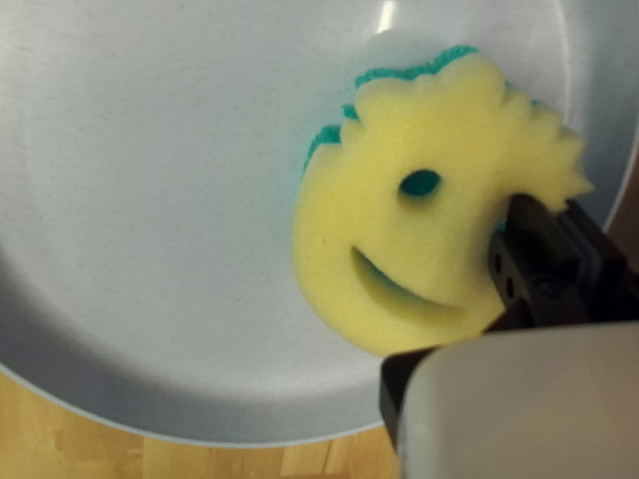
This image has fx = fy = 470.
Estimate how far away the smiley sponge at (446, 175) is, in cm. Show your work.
Physical size: about 9.7 cm
Edges: (335, 330), (511, 86)
Apparent size = sqrt((511 - 335)^2 + (330 - 86)^2) = 301 px
Distance from the camera = focal length * physical size / apparent size = 470 * 9.7 / 301 = 15.1 cm
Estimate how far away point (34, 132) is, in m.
0.153
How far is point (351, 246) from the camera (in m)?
0.152
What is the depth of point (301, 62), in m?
0.159
